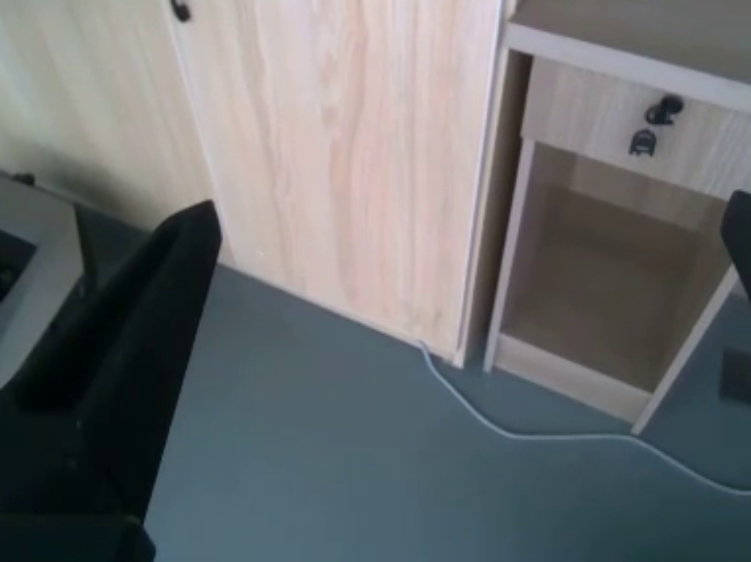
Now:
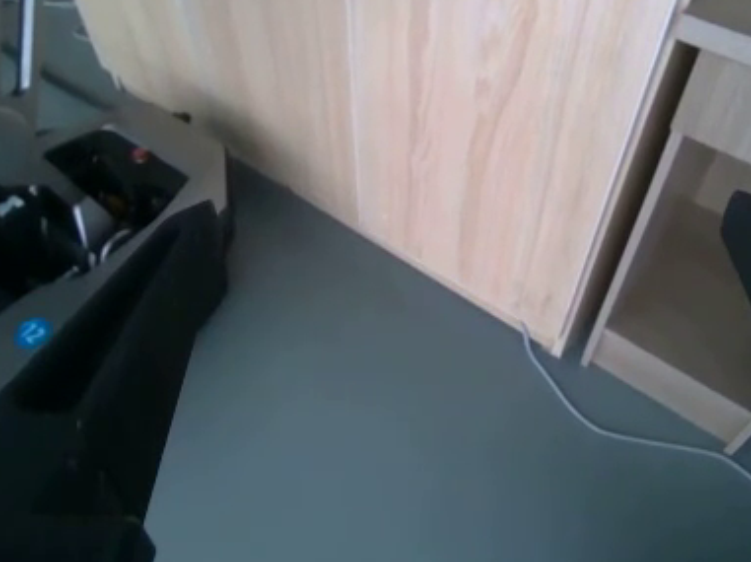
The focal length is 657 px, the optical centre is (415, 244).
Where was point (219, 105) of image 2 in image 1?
[65, 159]
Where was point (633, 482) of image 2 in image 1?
[549, 481]
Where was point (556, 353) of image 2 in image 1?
[458, 364]
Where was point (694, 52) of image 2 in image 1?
[529, 59]
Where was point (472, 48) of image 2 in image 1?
[311, 76]
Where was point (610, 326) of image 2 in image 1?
[504, 331]
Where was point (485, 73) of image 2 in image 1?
[330, 101]
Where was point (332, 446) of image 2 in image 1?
[239, 506]
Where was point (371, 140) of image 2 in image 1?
[230, 179]
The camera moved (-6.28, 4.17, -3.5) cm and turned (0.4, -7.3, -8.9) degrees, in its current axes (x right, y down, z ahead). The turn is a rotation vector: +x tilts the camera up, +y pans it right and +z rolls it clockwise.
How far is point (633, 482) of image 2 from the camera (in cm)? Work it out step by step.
In image 1: (549, 481)
Lens distortion: small
With the camera's turn undone = (549, 481) rotated by (-0.4, 7.3, 8.9) degrees = (598, 519)
Shift in y = 519 - 482 = 37 px
Pixels from centre = 519 - 244 = 275 px
Depth = (focal length * move down - pixels from centre * move ahead) / shift = (657 * 4.17 - 275 * (-3.5)) / 37 = (2739.69 - (-962.5)) / 37 = 3702.19 / 37 = 100.1 cm
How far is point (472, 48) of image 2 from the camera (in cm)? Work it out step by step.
In image 1: (311, 76)
Lens distortion: small
With the camera's turn undone = (311, 76) rotated by (-0.4, 7.3, 8.9) degrees = (422, 75)
Shift in x = 422 - 472 = -50 px
Pixels from centre = 422 - 415 = 7 px
Depth = (focal length * move right - pixels from centre * move ahead) / shift = (657 * (-6.28) - 7 * (-3.5)) / (-50) = (-4125.96 - (-24.5)) / (-50) = -4101.46 / (-50) = 82.0 cm
